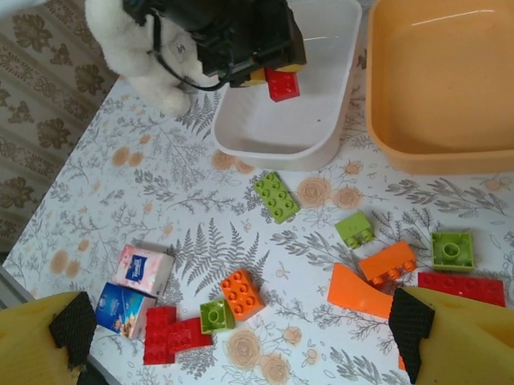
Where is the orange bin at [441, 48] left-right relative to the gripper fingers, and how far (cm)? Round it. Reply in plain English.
It's 25 centimeters right.

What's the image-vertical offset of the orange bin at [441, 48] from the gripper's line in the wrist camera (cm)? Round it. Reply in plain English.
Just 4 centimeters up.

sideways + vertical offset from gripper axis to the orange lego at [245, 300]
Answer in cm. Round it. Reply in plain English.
Move 1 centimeter right and 21 centimeters down.

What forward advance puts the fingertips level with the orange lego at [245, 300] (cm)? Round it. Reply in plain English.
About 21 centimeters, forward only.

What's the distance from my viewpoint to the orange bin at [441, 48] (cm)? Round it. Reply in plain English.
Close to 41 centimeters.

